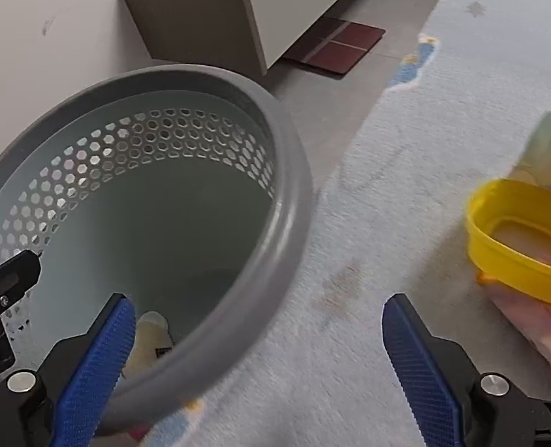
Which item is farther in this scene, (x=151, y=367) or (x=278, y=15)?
(x=278, y=15)

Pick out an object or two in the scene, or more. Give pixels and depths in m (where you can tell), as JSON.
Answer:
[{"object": "pale blue patterned rug", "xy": [420, 126], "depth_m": 0.230}, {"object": "yellow plastic lid", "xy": [534, 248]}]

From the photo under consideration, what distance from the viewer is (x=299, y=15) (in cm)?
74.1

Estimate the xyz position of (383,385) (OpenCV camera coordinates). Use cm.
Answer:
(4.5, 6.8, 15.4)

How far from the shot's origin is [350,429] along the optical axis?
146mm

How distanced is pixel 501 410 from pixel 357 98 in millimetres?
918

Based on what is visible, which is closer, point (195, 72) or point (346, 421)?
point (346, 421)

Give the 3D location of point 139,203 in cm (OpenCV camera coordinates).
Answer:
(-13.3, -1.9, 37.6)

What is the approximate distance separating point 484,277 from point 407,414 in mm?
66

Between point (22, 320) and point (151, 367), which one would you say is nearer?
point (151, 367)

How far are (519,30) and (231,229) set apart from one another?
13.09 inches

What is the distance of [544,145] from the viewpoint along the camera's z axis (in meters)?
0.139

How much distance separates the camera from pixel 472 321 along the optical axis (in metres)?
0.161

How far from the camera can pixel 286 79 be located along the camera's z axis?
0.990 metres

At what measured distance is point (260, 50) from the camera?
677mm

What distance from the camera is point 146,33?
767 mm

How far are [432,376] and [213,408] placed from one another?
0.110 meters

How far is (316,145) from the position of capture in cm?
84.7
